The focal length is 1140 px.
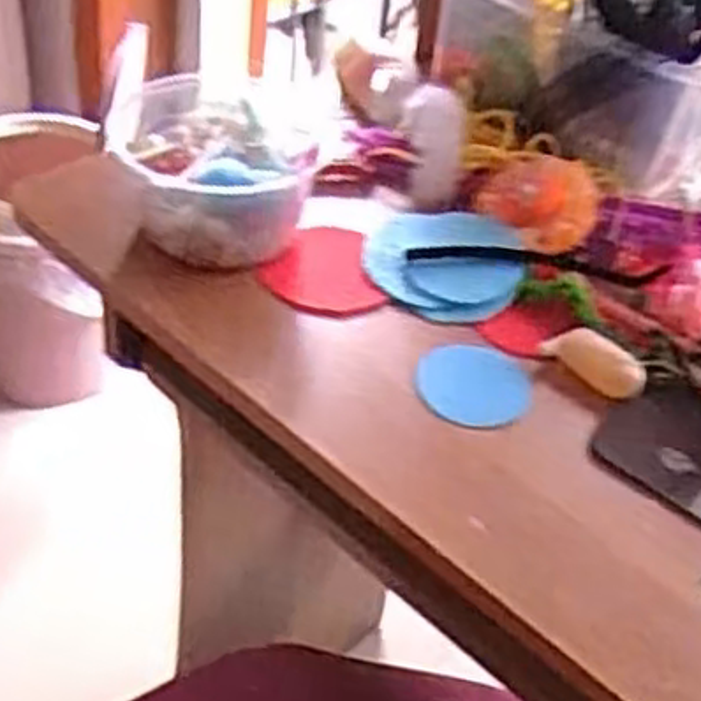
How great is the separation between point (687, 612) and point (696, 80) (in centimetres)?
33.1

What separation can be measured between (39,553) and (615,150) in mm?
909

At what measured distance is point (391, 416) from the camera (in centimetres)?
55.7

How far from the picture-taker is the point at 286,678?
568mm

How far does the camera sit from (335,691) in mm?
572

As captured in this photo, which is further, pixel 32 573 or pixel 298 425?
pixel 32 573

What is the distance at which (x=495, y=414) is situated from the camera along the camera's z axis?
55.9cm

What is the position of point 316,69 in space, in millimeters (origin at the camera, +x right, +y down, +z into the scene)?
(-57, -488, 2014)

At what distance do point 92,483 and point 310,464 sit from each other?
3.048 ft

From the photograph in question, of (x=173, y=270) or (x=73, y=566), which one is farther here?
(x=73, y=566)

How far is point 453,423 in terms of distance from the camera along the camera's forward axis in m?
0.56

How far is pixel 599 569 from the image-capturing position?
1.617 ft

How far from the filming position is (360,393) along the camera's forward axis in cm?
56.9

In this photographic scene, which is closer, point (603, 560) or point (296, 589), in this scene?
point (603, 560)

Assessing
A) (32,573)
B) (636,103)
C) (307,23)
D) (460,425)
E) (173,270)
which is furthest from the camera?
(307,23)

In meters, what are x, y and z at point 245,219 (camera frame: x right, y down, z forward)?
(-0.055, -0.070, 0.625)

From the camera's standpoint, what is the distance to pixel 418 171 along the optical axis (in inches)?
26.97

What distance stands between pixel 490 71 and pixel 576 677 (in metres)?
0.41

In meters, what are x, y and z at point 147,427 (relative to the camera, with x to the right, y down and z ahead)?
(-0.247, 0.095, 1.430)

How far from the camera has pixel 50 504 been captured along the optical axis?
1395mm

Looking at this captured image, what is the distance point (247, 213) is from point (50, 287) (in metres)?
0.75

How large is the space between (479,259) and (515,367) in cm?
7.3

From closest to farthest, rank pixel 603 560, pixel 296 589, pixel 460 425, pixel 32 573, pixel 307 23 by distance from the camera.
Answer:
pixel 603 560
pixel 460 425
pixel 296 589
pixel 32 573
pixel 307 23
